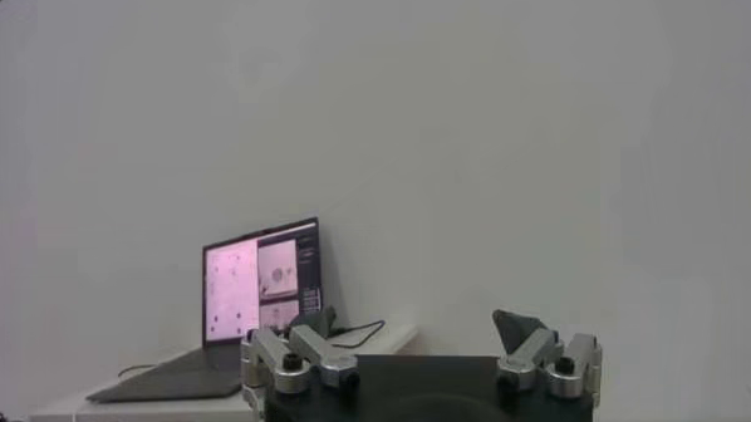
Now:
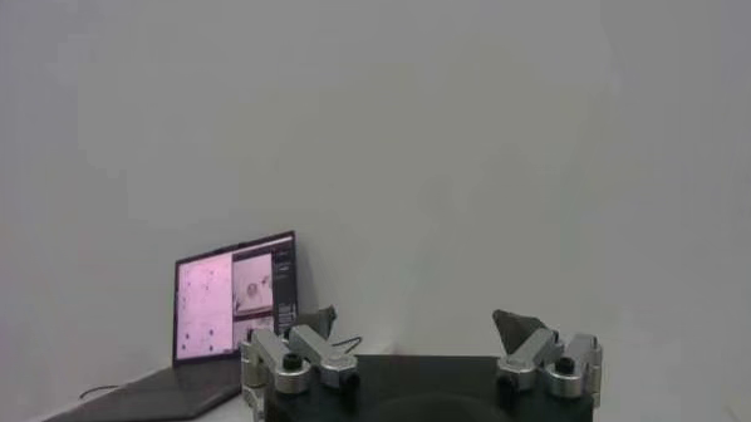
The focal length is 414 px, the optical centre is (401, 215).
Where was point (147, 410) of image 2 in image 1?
[183, 387]
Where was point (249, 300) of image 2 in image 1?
[275, 285]
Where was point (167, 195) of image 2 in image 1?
[193, 183]
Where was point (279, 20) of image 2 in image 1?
[299, 8]
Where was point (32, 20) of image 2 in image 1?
[60, 14]
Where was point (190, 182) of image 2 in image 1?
[215, 170]
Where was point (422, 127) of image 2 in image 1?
[443, 113]
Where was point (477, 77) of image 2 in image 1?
[499, 61]
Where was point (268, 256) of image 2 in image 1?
[292, 242]
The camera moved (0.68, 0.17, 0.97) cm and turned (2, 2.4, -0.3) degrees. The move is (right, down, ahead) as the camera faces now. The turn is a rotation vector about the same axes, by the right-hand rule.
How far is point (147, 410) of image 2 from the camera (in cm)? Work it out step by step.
Match in image 1: (183, 387)
Lens distortion: small
Without the rotation = (183, 387) rotated by (-2, -2.4, 0.3) degrees = (156, 407)
Shift in x = 156 − 147 = 9 px, too small to triangulate
Estimated depth ≈ 63.9 cm
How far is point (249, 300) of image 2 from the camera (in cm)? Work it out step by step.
Match in image 1: (275, 285)
Lens distortion: small
Without the rotation = (275, 285) rotated by (-2, -2.4, 0.3) degrees = (254, 300)
Shift in x = 254 − 249 = 5 px, too small to triangulate
Estimated depth ≈ 89.0 cm
